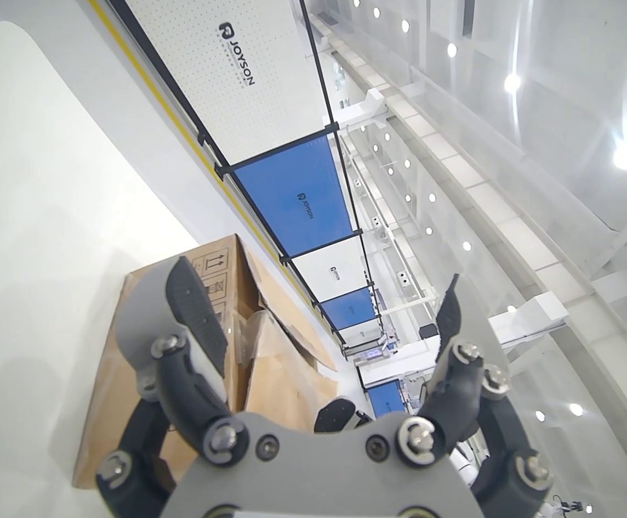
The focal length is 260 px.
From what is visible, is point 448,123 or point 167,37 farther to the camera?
point 448,123

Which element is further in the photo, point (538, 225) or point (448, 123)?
point (448, 123)

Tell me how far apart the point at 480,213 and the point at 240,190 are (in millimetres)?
7434

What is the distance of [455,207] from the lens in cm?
821.7

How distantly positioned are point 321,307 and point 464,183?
6106mm

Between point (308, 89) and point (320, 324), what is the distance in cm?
345.0

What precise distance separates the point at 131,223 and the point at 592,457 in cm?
920.3

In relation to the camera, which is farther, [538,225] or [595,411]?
[538,225]

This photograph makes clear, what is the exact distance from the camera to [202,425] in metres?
0.07

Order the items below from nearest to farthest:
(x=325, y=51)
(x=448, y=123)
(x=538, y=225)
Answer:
(x=538, y=225) < (x=448, y=123) < (x=325, y=51)

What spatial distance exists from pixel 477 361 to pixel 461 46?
9288mm

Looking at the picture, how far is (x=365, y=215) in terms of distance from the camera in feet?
29.06

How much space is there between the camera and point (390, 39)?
8513mm

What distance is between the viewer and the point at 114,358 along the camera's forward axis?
0.27 meters

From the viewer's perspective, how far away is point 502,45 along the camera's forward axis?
5459 mm

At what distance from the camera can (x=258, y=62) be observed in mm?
1858

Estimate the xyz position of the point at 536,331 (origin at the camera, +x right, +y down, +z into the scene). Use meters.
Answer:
(5.261, 1.704, 5.739)

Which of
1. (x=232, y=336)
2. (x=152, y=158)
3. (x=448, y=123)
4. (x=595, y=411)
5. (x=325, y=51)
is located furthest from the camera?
(x=325, y=51)

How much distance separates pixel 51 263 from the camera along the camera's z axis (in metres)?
0.26

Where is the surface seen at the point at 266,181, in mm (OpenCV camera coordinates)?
(-462, -760, 2598)

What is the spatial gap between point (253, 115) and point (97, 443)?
2334 millimetres

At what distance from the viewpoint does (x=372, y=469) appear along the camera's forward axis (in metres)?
0.06

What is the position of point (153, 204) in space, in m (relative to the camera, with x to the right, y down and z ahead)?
(-0.272, -0.092, 0.447)
